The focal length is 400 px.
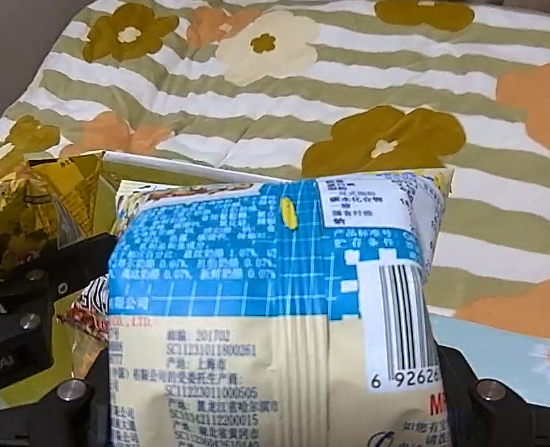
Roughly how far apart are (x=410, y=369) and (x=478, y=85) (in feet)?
2.67

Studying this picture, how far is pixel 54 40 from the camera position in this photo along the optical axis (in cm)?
107.3

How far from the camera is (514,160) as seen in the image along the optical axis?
59.9 cm

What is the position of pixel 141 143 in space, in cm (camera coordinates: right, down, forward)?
(-29.5, -17.4, 84.5)

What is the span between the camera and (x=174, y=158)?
77.5 cm

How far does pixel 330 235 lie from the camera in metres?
0.09

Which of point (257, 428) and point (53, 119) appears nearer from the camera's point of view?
point (257, 428)

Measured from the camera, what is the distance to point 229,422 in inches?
3.01

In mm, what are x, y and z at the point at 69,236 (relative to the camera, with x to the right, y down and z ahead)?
(-88, 6, 157)

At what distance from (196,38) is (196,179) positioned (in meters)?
0.93

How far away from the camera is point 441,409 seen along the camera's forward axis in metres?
0.07

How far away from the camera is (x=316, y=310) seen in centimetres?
8.3

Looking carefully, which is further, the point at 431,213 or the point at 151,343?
the point at 431,213

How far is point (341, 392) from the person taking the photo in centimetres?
7.6

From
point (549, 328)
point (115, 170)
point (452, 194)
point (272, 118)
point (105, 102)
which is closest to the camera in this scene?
point (115, 170)

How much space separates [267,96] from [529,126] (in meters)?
0.55

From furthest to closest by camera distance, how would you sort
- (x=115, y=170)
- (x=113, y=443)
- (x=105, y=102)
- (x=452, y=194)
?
(x=105, y=102) → (x=452, y=194) → (x=115, y=170) → (x=113, y=443)

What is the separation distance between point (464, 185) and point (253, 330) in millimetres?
610

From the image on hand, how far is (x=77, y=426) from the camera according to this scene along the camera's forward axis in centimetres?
7.3

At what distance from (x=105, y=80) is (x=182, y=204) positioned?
100.8cm

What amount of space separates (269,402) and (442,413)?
0.121 ft

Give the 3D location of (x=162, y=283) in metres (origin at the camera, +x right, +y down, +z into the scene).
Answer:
(-0.025, 0.014, 0.087)

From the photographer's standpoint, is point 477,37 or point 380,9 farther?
point 380,9
